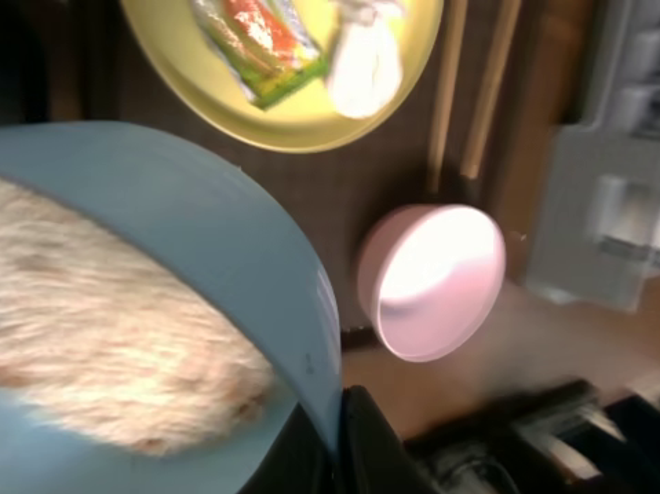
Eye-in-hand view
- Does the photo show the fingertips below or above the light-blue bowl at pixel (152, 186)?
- In the photo, the fingertips are below the light-blue bowl at pixel (152, 186).
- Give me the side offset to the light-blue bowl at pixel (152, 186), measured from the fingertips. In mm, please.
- About 31mm left, I think.
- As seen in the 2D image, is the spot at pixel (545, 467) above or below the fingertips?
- In the 2D image, the spot at pixel (545, 467) is below the fingertips.
